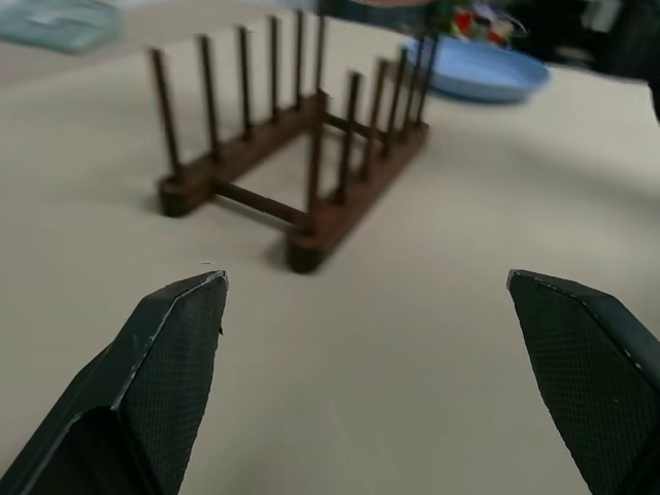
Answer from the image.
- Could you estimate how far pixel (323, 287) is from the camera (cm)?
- Its depth is about 22.1 centimetres.
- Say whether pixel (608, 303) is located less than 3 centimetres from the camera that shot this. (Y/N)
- N
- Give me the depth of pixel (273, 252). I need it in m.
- It's roughly 0.239 metres from the lens.
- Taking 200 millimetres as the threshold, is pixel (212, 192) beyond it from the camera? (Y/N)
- Y
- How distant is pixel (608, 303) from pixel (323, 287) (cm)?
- Somewhere around 15.7 centimetres.
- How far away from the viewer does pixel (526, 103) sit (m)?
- I'd estimate 0.491 metres.
